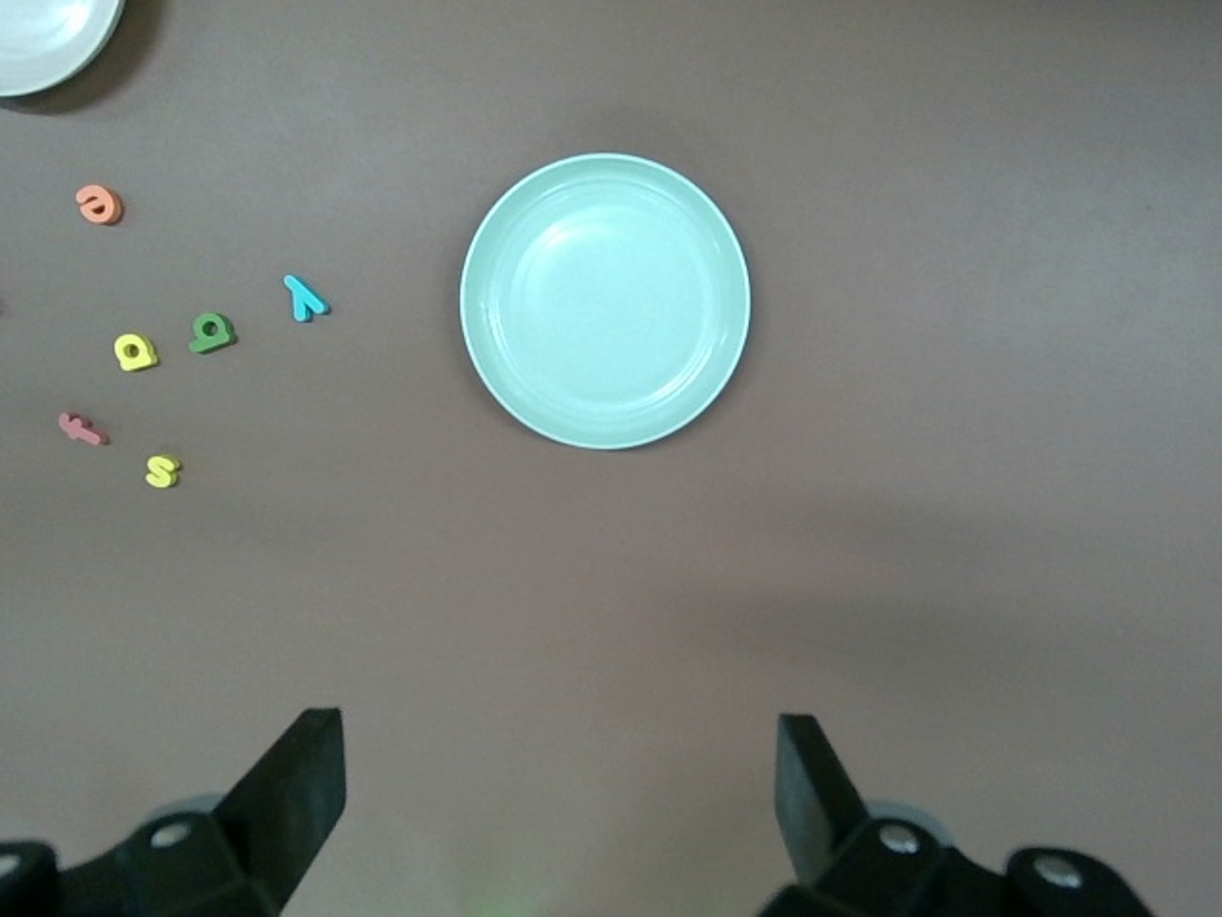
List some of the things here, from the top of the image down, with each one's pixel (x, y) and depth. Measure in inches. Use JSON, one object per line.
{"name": "orange letter", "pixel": [100, 205], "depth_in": 20.4}
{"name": "turquoise plate", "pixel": [606, 298], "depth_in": 20.6}
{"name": "yellow letter", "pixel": [132, 352], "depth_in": 21.6}
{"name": "yellow letter", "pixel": [163, 470], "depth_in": 22.0}

